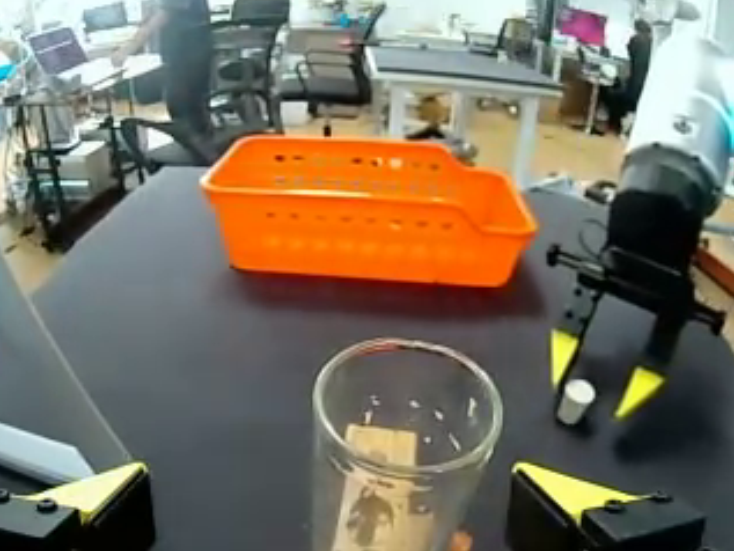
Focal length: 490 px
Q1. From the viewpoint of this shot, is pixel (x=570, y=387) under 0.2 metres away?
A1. No

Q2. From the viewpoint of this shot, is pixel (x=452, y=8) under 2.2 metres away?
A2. No

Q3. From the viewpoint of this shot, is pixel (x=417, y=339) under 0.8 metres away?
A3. Yes

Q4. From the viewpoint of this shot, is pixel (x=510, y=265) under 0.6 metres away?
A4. Yes

